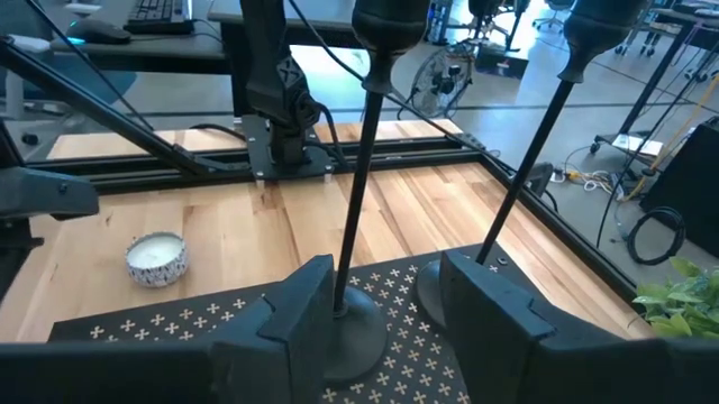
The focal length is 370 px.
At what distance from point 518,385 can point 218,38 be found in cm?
109.8

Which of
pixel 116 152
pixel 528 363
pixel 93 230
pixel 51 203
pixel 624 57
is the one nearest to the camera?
pixel 528 363

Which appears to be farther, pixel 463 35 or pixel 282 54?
pixel 463 35

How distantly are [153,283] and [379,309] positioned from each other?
28.2 cm

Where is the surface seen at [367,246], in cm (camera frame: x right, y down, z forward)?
(1.5, 5.6, 48.9)

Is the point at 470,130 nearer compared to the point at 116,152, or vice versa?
the point at 116,152

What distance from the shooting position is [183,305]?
23.1 cm

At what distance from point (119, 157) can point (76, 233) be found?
0.492 feet

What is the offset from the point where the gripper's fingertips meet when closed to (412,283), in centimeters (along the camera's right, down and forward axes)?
(3.1, 3.9, 15.8)

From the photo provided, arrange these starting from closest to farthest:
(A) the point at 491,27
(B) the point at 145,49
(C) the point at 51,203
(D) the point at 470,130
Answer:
(C) the point at 51,203, (B) the point at 145,49, (D) the point at 470,130, (A) the point at 491,27

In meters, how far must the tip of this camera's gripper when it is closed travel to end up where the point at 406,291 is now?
0.16

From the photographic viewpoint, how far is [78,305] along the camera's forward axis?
1.208 ft

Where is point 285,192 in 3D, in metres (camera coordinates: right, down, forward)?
(-0.108, -0.018, 0.560)

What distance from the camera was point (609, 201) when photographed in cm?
227.8

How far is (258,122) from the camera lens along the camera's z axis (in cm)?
66.2

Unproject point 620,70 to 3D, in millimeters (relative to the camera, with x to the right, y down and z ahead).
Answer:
(3403, -1731, 4638)

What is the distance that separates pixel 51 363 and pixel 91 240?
1.636 ft

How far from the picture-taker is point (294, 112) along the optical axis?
0.51m

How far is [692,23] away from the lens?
2.09m

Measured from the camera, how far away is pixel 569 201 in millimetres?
2266

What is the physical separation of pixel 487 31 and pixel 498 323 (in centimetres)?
466.2

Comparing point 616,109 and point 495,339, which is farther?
point 616,109

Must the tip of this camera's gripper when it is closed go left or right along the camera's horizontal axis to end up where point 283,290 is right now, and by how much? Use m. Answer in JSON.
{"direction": "left", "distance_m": 0.026}

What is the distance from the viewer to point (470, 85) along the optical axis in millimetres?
3722

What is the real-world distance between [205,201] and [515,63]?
4.22m

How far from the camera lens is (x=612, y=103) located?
376.2cm

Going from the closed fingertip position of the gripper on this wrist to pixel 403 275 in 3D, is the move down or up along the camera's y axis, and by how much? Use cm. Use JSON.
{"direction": "down", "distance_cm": 3.4}
